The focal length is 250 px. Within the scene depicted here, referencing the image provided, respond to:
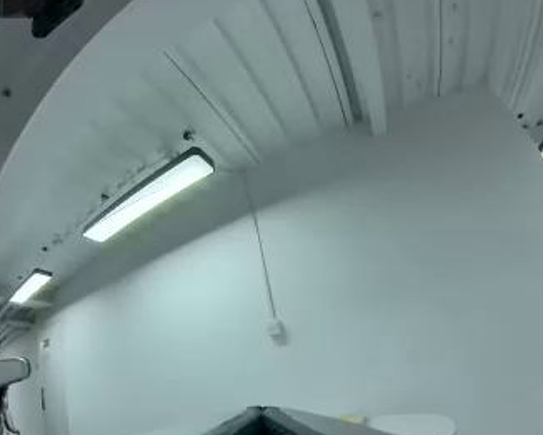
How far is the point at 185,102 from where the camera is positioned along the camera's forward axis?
1561 mm

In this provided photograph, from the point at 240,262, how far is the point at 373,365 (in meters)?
1.115

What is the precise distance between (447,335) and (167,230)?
2320mm

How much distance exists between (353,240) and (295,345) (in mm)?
731

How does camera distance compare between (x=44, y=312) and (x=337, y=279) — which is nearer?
(x=337, y=279)

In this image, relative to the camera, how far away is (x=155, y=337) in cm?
184.4

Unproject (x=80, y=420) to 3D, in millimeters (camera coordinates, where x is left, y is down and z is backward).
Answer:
(2297, 2218, -1862)

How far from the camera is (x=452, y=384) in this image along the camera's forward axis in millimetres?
928

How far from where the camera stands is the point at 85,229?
173.7 centimetres

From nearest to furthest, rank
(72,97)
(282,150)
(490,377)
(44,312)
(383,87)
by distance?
(490,377), (72,97), (383,87), (282,150), (44,312)

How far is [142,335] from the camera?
6.292 feet

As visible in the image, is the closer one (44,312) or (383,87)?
(383,87)

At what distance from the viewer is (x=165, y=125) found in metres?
1.657

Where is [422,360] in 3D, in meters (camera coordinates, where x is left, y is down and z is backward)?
(-0.800, 0.695, -1.047)

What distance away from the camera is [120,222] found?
1.738 m

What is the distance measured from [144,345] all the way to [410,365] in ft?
6.823

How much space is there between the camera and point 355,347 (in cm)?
121.6

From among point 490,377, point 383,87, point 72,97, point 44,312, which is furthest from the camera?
point 44,312

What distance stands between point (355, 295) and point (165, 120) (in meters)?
1.622

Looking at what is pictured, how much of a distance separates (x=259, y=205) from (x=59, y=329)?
11.298 feet

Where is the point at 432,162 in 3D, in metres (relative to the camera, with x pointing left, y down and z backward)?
(-1.020, -0.397, -1.520)

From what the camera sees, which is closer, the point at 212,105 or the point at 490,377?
the point at 490,377

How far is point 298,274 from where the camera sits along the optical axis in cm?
155.7
